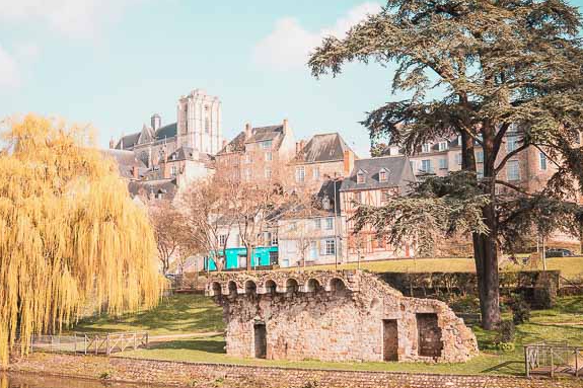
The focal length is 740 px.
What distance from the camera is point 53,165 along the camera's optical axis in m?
35.1

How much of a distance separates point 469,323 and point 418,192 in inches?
258

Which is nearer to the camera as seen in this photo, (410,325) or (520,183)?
(410,325)

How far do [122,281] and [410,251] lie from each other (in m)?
34.3

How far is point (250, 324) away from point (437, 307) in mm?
7688

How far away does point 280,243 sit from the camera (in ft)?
219

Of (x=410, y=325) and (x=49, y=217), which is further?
(x=49, y=217)

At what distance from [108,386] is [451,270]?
24948 millimetres

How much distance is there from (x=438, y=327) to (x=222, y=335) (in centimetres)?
1309

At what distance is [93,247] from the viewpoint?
32523 mm

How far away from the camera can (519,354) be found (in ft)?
85.0

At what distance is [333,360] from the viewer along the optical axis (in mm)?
27564

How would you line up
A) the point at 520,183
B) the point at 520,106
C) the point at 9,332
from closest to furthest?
1. the point at 520,106
2. the point at 9,332
3. the point at 520,183

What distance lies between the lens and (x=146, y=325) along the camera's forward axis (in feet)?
136

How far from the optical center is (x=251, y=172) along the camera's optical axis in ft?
191

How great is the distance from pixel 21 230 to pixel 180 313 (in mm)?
14235

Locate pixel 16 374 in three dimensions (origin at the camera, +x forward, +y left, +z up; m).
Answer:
(31.55, 11.90, -7.82)

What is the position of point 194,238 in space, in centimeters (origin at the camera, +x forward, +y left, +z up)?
(5701, 752, -345)

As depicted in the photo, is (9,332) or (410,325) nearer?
(410,325)

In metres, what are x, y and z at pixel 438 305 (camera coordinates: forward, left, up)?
(26.23, -5.14, -3.91)

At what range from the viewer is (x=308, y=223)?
65812 mm

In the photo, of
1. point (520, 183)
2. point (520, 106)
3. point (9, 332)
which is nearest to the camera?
point (520, 106)

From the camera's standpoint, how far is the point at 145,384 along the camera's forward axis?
2861 cm
